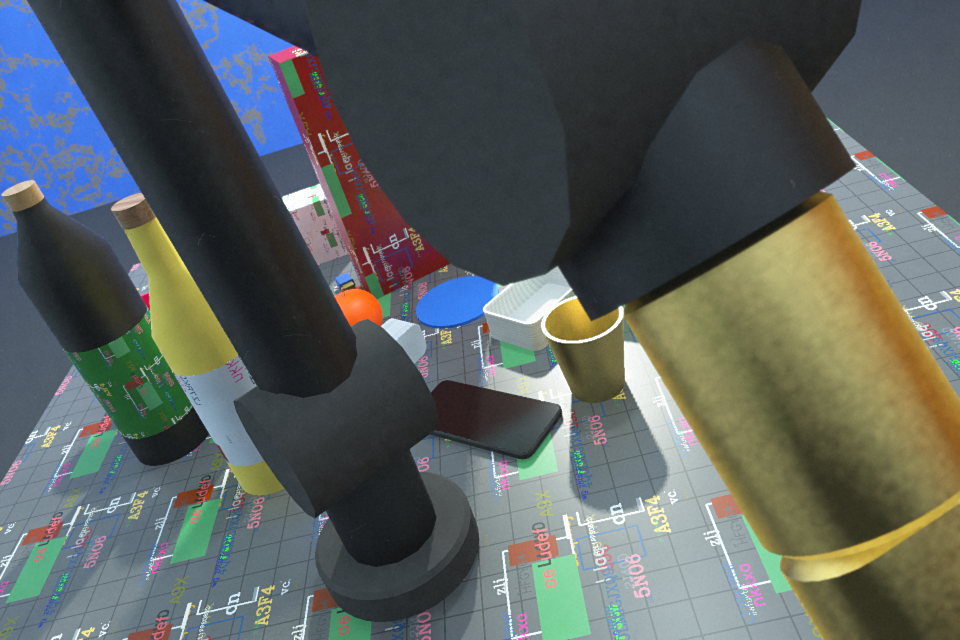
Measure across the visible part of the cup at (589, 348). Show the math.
True size ≈ 6.4 cm
Opposite edges: (552, 350), (623, 348)
Apparent size = √((623 - 552)² + (350 - 348)²) = 71 px
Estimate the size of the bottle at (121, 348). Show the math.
True size ≈ 31.5 cm
Opposite edges: (12, 186), (191, 451)
Apparent size = √((191 - 12)² + (451 - 186)²) = 320 px
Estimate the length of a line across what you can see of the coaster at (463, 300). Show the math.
True size ≈ 10.1 cm
Opposite edges: (417, 316), (497, 289)
Apparent size = √((497 - 417)² + (316 - 289)²) = 84 px
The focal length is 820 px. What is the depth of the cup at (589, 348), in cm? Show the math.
Depth = focal length · true size / apparent size = 820 · 6.4 / 71 = 73.9 cm
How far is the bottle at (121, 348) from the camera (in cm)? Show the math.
Depth = focal length · true size / apparent size = 820 · 31.5 / 320 = 80.7 cm
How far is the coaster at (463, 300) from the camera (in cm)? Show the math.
Depth = focal length · true size / apparent size = 820 · 10.1 / 84 = 98.6 cm
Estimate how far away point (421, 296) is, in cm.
102.0
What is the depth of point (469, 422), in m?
0.784
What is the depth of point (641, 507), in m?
0.654
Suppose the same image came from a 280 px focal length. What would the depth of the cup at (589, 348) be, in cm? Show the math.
Depth = focal length · true size / apparent size = 280 · 6.4 / 71 = 25.2 cm
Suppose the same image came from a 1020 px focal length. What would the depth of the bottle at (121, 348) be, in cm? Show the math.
Depth = focal length · true size / apparent size = 1020 · 31.5 / 320 = 100.4 cm
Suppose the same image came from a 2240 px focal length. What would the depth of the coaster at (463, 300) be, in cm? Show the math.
Depth = focal length · true size / apparent size = 2240 · 10.1 / 84 = 269.3 cm
